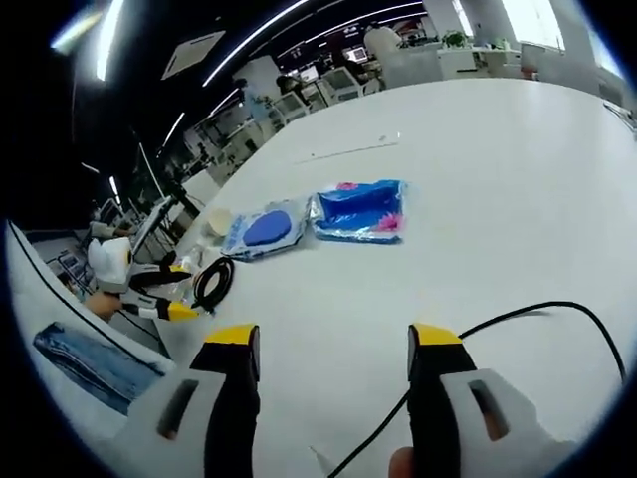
Guess how far the spot at pixel (429, 210) is from the lens. Give it in inches.
9.6
Guess how far the spot at pixel (454, 89) is from the lens. Give it in inches.
20.2
Guess how far the spot at pixel (208, 197) is from the lens. Give it in inches.
79.6
Guess how far the spot at pixel (306, 254) is from the lens. Give it in inches.
11.6
Guess how far the spot at pixel (160, 273) is from the lens. Give it in inches.
11.0
Guess how far the spot at pixel (322, 206) is from the lens. Give it in inches.
12.3
